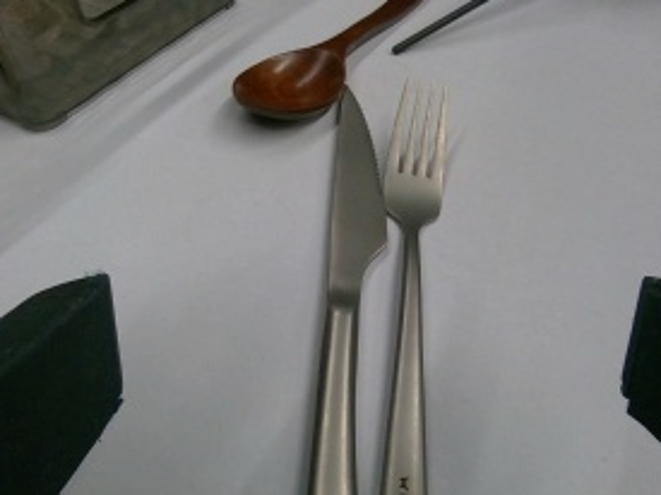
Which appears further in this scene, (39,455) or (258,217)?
(258,217)

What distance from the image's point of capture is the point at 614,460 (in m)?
0.146

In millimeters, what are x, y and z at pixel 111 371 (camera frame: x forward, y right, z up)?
(84, -36, -20)

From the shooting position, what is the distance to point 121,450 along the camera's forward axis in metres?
0.136

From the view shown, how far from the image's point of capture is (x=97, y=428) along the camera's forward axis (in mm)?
82

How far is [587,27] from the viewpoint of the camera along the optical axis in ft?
1.058

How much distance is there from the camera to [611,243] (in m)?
0.203

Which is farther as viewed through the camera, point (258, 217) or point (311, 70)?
point (311, 70)

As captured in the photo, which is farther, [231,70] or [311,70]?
[231,70]

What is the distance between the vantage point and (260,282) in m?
0.176

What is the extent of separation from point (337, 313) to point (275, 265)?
0.102ft

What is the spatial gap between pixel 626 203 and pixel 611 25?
16.8 cm

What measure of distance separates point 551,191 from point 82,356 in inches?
7.75

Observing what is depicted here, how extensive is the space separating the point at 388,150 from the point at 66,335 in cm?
17.7

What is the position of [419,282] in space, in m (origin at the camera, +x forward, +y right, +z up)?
(0.179, 0.030, -0.012)

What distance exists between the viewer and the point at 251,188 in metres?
0.205

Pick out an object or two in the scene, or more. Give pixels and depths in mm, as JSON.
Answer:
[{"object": "steel knife", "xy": [352, 270], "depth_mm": 178}, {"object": "fork", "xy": [409, 284], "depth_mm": 177}]

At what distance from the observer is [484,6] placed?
32.8 cm
